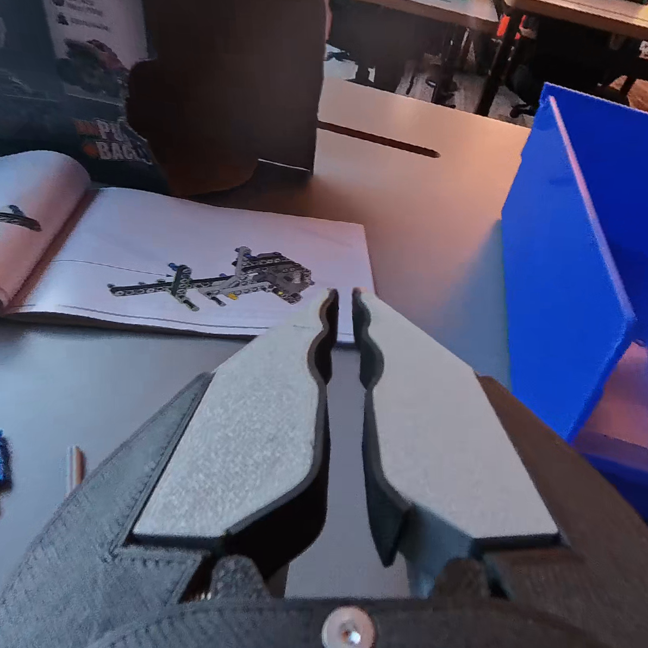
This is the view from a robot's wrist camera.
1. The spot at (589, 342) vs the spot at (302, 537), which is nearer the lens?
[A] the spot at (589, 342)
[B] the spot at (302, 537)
[B]
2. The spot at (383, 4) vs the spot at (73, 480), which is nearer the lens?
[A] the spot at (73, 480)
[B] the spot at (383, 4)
[A]
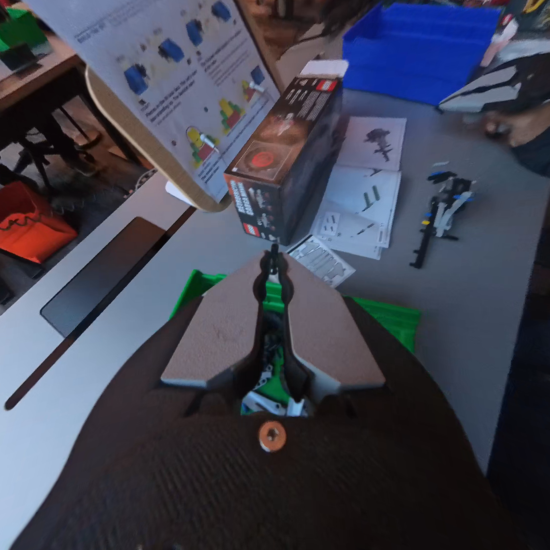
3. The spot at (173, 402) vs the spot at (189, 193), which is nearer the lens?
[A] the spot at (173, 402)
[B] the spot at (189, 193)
[A]
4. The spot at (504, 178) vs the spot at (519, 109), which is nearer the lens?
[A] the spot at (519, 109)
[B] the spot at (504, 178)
[A]
